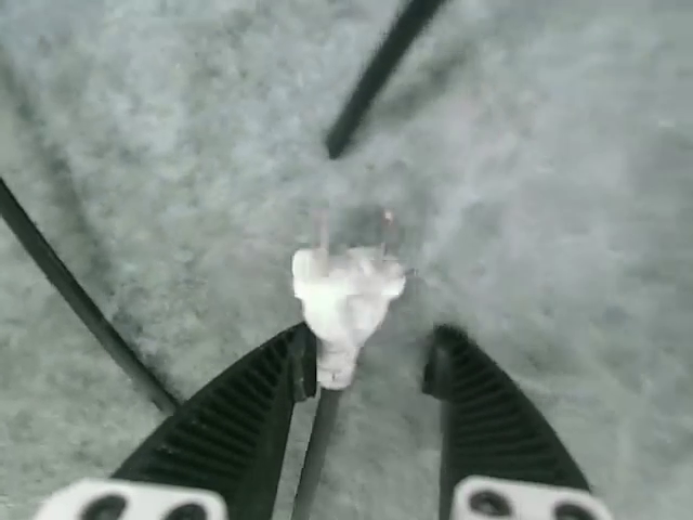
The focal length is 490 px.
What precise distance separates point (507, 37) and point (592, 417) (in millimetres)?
103

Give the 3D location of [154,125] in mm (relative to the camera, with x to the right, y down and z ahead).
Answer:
(-41, -28, 107)

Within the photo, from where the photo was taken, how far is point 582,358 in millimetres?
128

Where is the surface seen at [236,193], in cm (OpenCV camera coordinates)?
(-2.4, -1.4, 11.3)

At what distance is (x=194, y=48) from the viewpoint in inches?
3.93

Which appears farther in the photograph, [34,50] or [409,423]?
[409,423]

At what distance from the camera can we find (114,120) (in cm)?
10.7

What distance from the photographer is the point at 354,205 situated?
0.370 feet

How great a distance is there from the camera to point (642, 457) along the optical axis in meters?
0.141

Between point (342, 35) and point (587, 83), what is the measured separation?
0.050m

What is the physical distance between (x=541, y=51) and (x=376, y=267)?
0.180 feet

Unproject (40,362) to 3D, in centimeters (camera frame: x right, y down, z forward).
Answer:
(-8.4, 3.0, 13.7)

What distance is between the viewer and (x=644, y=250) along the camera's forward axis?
0.114 metres

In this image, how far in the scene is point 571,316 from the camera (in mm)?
122

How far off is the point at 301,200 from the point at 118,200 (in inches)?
1.69

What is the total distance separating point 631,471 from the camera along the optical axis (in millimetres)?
144

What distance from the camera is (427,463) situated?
14.6 cm

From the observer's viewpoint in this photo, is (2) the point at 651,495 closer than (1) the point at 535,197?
No

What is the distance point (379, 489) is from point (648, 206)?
0.109 meters

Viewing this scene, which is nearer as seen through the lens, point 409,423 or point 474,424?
point 474,424
